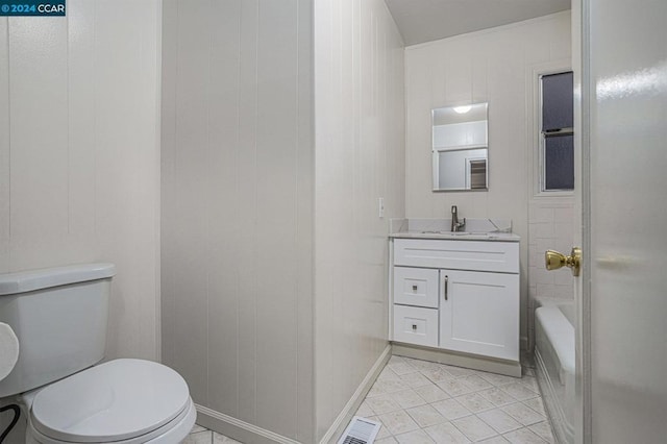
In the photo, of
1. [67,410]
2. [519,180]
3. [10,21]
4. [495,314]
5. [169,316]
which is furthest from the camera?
[519,180]

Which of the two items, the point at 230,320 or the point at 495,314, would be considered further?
the point at 495,314

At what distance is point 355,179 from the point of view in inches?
68.4

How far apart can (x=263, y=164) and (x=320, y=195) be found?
294 mm

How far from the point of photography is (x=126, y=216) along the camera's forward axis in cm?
156

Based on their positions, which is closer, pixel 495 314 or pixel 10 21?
pixel 10 21

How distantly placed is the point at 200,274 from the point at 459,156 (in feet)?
6.95

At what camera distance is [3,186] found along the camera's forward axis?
1.16 meters

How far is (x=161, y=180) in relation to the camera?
1.70 meters

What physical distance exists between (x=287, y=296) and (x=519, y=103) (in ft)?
7.47

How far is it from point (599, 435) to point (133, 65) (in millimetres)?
2099

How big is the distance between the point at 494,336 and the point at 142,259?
207 cm

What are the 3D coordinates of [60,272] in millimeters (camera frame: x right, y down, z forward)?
(-963, 179, 1161)

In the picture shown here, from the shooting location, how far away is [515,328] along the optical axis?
79.0 inches

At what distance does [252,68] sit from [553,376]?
2.00m

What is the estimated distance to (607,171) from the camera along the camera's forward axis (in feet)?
2.02

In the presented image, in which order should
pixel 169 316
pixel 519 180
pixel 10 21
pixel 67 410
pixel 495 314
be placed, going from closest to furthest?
pixel 67 410
pixel 10 21
pixel 169 316
pixel 495 314
pixel 519 180

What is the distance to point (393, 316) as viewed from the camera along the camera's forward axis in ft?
7.54

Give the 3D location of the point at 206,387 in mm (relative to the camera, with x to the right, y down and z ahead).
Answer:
(-600, 782, 1556)

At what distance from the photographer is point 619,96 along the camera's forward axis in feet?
1.79

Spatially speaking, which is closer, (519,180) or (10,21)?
(10,21)

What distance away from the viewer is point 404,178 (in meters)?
2.79

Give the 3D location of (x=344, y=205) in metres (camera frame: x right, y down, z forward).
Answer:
(0.05, -0.08, 1.58)
